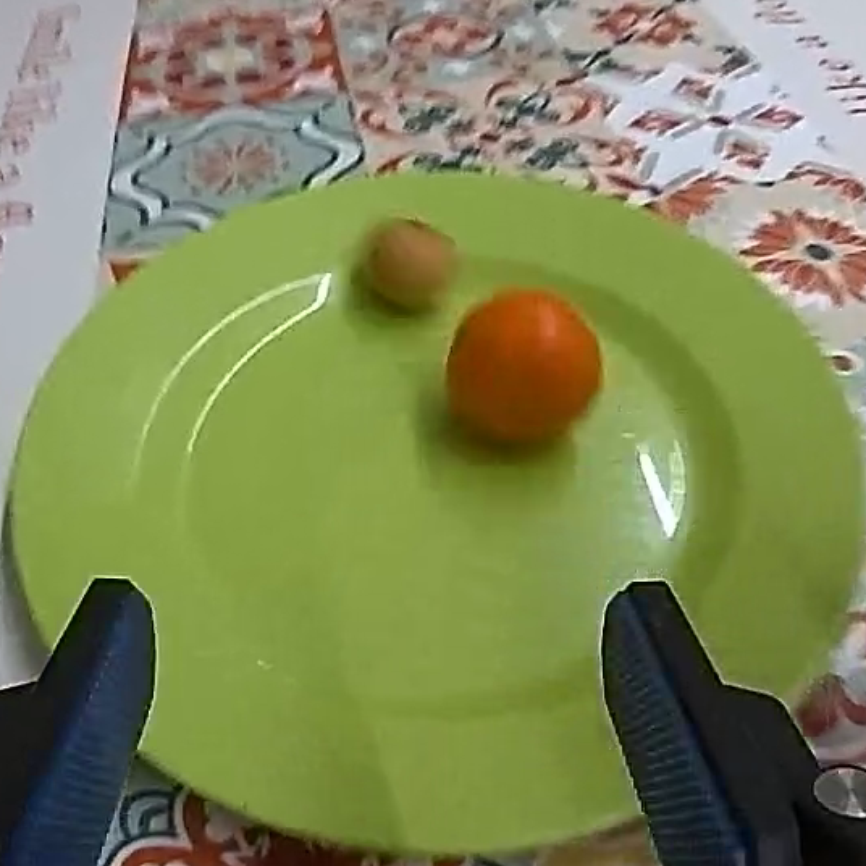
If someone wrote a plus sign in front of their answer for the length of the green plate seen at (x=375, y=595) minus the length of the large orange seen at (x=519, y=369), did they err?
no
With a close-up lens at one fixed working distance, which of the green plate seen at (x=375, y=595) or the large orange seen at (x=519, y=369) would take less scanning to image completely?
the large orange
